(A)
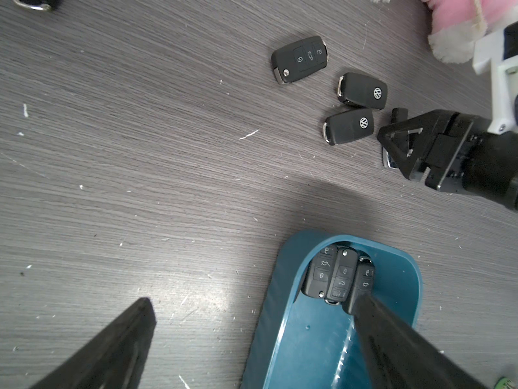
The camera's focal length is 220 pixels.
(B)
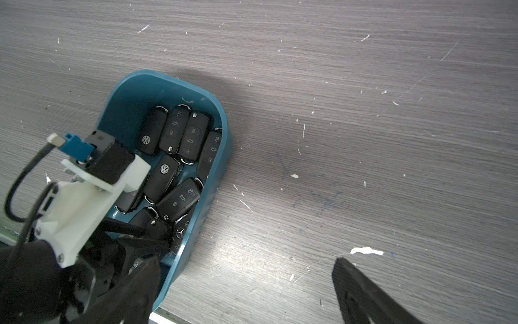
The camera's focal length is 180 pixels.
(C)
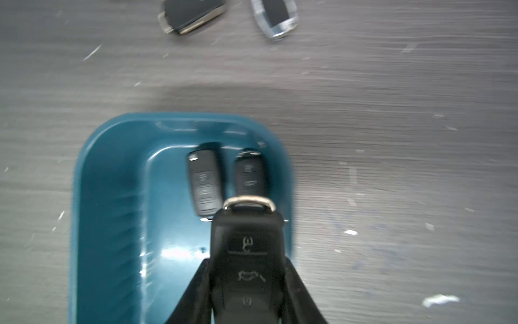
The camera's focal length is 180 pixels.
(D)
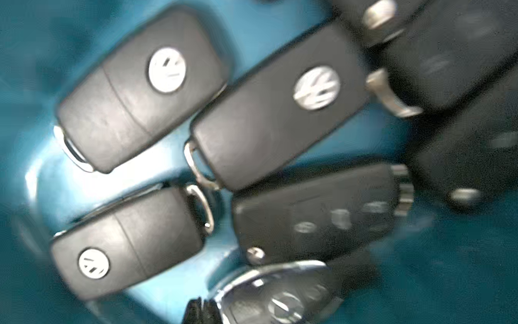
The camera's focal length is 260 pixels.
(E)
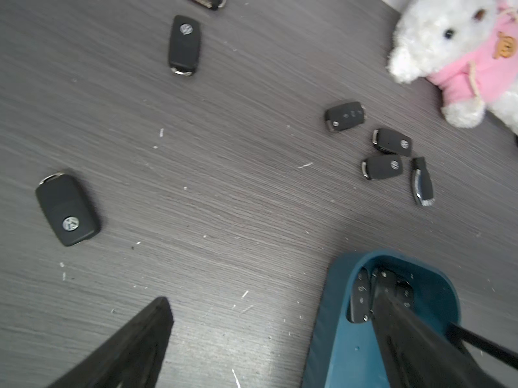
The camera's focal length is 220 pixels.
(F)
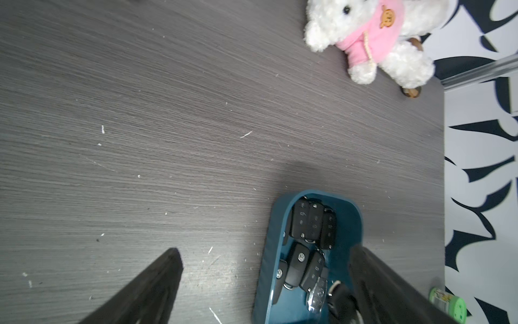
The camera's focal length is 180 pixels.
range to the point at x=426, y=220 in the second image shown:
19.7cm.
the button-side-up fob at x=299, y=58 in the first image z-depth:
22.7cm.
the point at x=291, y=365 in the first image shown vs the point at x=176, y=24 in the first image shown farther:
The point at x=291, y=365 in the first image shown.
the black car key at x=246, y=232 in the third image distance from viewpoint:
7.4cm.
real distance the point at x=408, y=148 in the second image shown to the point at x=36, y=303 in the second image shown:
35.2cm.
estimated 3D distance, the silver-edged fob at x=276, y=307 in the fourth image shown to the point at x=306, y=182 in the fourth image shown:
4.9cm.
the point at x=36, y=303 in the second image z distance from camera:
12.1cm.
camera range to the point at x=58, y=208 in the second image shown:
14.6cm.
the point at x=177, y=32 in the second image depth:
29.5cm.
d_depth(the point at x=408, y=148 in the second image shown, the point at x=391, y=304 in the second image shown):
14.6cm.
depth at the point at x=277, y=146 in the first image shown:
24.4cm.
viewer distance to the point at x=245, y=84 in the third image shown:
19.3cm.
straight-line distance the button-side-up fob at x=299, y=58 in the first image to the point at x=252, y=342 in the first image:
29.3cm.
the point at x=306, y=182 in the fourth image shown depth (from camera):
9.4cm.
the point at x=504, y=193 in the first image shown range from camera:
18.3cm.
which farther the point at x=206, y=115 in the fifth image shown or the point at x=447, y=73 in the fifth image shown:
The point at x=447, y=73 in the fifth image shown.
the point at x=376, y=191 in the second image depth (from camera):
21.1cm.
